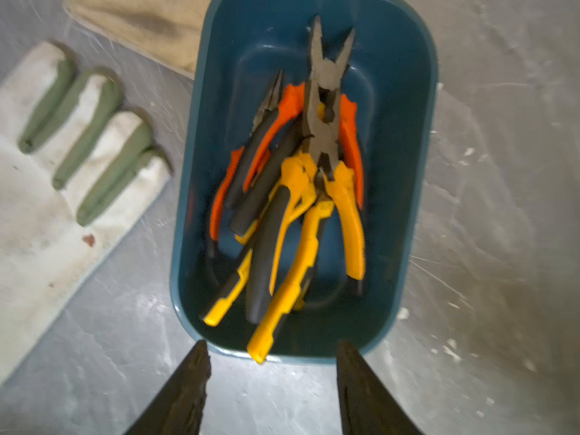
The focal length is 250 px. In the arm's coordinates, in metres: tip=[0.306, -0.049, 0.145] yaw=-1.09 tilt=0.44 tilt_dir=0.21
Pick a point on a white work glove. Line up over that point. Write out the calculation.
White work glove: pixel (8, 214)
Where the gripper would land: (257, 298)
Offset right in the image ≈ -0.195 m
Offset up in the image ≈ 0.045 m
Image right, in the arm's axes = (cos(yaw), sin(yaw)) = (cos(-1.09), sin(-1.09)) = (0.462, -0.887)
Image up, in the arm's axes = (-sin(yaw), cos(yaw)) = (0.887, 0.462)
Move = offset right × image right + offset up × image up = -0.195 × (0.462, -0.887) + 0.045 × (0.887, 0.462) = (-0.050, 0.194) m
Target = tip + move = (0.306, -0.049) + (-0.050, 0.194) = (0.256, 0.145) m
Distance to move = √((-0.050)² + 0.194²) = 0.200 m
Lined up already (within 0.02 m)? 0.200 ≥ 0.02, so no
